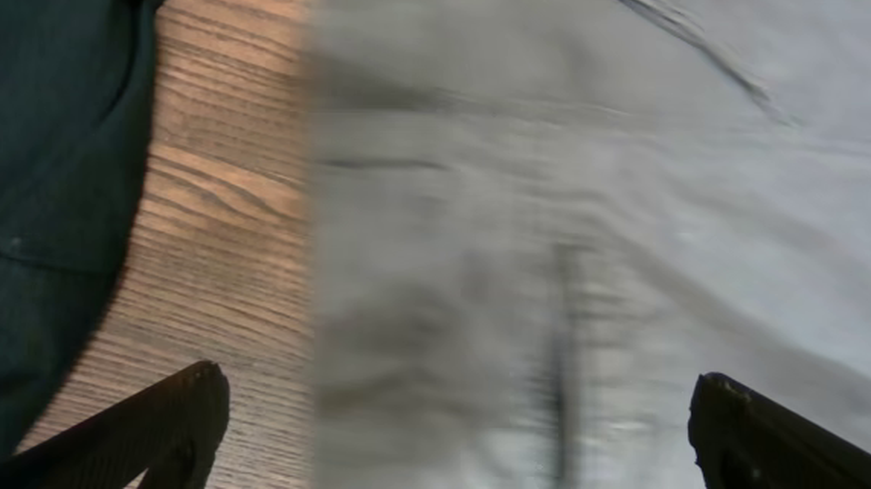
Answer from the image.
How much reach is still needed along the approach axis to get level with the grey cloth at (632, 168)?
approx. 136 millimeters
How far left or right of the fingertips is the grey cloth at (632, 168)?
right 76 millimeters
